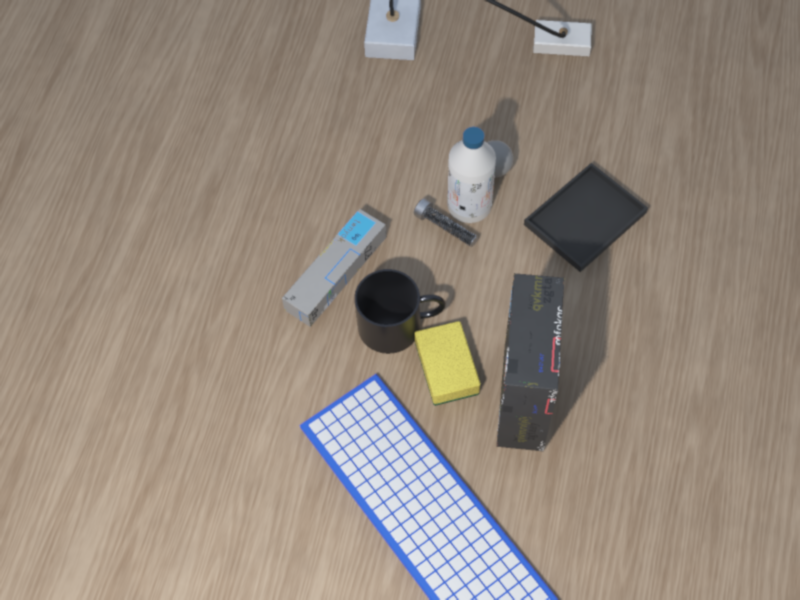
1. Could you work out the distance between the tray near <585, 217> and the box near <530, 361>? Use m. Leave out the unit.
0.41
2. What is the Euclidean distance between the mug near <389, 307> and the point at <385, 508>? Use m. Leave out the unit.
0.31
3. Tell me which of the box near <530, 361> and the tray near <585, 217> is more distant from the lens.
tray
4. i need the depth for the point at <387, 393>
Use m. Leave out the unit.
1.64
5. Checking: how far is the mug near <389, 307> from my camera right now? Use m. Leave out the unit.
1.72
